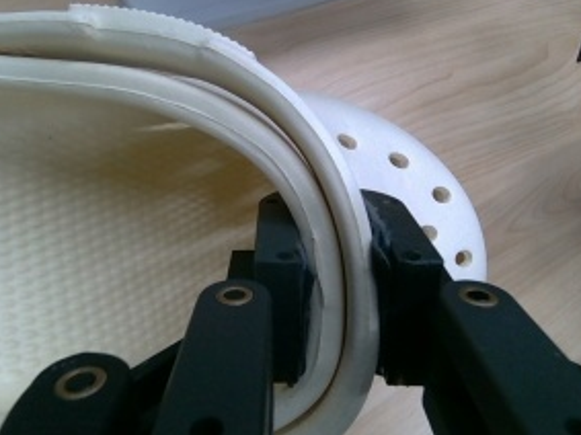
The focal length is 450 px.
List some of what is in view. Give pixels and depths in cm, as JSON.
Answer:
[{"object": "clog", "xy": [56, 230], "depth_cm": 12.7}]

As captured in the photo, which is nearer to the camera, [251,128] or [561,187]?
[251,128]

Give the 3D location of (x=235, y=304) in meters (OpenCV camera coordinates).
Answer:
(-0.009, 0.014, 0.071)

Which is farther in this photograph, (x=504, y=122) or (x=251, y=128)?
(x=504, y=122)

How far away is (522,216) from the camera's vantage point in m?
0.35

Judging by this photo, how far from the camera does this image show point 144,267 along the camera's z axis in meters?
0.14

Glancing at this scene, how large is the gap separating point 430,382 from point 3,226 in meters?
0.11

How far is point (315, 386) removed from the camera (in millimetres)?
90

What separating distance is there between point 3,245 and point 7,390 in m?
0.04

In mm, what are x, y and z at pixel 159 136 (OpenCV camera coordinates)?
(-35, -22, 119)

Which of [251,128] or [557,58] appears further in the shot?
[557,58]

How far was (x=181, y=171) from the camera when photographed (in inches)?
5.31

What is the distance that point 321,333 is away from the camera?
0.09 metres

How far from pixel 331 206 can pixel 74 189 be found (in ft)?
0.27

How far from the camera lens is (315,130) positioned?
0.09 m

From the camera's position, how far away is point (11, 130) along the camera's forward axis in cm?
10.3

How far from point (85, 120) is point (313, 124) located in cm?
5.7

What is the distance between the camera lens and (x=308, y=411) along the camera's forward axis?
0.303ft
